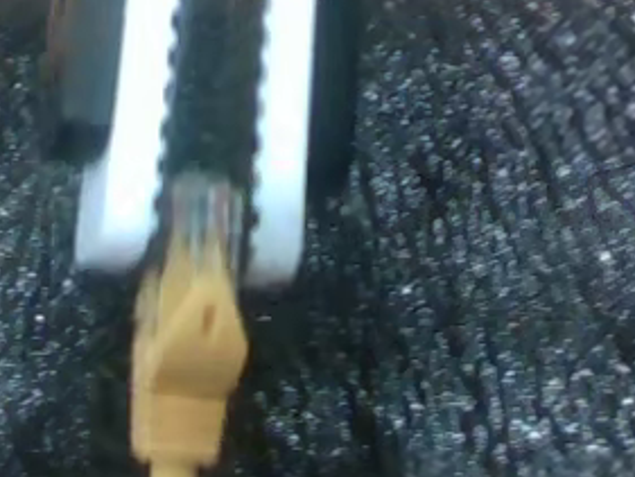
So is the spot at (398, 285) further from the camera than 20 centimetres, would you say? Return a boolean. true
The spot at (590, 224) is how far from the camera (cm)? 47.5 centimetres
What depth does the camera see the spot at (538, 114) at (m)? 0.483 metres
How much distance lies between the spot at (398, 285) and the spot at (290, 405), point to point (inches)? 2.2 inches
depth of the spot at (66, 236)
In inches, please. 18.4 inches
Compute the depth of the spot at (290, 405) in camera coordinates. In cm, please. 45.9 centimetres
